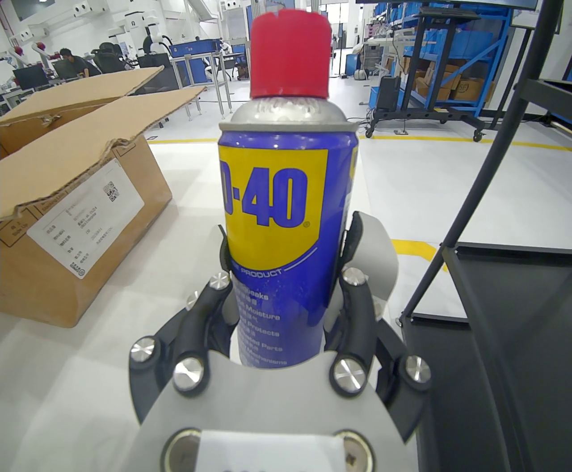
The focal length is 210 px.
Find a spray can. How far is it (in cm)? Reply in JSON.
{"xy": [288, 146], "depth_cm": 7.0}
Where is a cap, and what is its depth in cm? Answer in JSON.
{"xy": [291, 41], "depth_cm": 6.8}
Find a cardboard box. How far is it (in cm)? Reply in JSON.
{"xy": [86, 189], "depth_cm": 22.0}
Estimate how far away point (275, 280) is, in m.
0.093
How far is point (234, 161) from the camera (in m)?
0.078
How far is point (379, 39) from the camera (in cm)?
203.3
